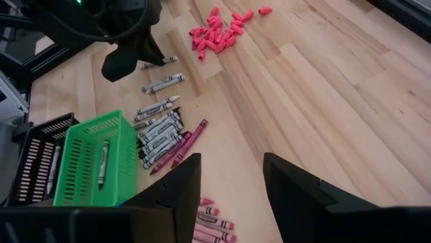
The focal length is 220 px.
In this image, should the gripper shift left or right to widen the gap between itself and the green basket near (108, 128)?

right

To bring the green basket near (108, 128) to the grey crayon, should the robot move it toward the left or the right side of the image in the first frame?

right

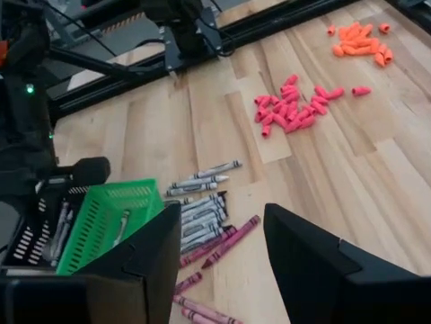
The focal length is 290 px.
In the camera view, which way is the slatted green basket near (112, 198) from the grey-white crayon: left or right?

left

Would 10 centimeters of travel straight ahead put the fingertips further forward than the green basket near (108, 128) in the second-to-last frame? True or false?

false

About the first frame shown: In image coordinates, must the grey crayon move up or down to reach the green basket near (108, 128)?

down

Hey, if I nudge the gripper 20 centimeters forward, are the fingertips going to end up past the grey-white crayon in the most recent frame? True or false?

false

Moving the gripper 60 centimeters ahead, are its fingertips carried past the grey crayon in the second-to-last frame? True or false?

true

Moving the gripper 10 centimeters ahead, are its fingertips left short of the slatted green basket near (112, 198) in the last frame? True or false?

true

